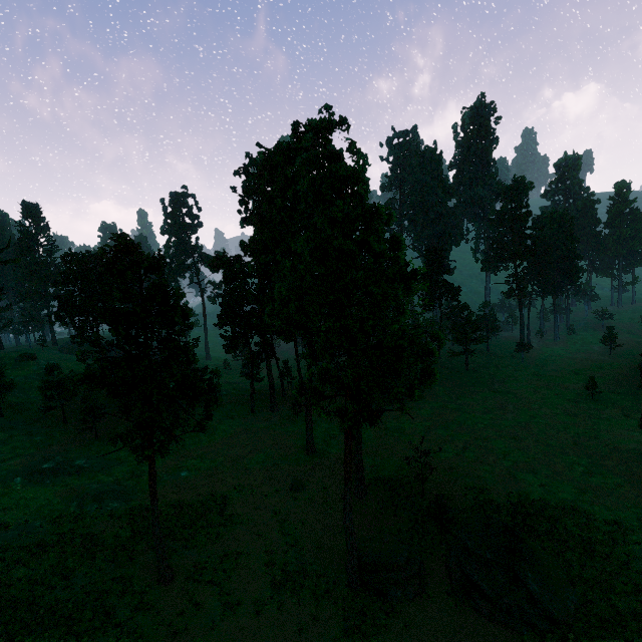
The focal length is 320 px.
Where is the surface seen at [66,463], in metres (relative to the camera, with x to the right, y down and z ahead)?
(-27.55, 15.49, 34.78)

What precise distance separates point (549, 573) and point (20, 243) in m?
101

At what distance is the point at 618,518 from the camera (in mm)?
27266

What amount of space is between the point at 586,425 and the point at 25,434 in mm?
72039

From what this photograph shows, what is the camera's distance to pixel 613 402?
47656 millimetres

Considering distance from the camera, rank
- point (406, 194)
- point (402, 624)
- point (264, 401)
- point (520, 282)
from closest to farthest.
point (402, 624)
point (264, 401)
point (520, 282)
point (406, 194)

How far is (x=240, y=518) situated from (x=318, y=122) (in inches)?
1400

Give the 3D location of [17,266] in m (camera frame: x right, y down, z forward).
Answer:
(-73.26, -13.20, 77.50)

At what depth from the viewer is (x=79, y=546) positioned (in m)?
25.1

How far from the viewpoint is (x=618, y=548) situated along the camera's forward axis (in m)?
24.5

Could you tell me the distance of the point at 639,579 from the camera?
72.2 ft

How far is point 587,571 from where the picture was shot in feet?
75.2

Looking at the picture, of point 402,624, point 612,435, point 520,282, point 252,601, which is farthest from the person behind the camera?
point 520,282

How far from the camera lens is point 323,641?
65.0ft

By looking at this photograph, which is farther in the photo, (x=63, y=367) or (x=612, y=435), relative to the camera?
(x=63, y=367)

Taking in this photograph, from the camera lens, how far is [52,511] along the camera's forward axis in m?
28.6

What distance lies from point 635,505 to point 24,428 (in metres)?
67.8

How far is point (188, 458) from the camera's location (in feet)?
128

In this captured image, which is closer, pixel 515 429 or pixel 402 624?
pixel 402 624

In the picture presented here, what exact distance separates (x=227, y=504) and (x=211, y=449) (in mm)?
10652

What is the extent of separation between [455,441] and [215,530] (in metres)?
29.8

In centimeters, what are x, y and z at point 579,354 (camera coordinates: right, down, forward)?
(5567, 724, 6919)
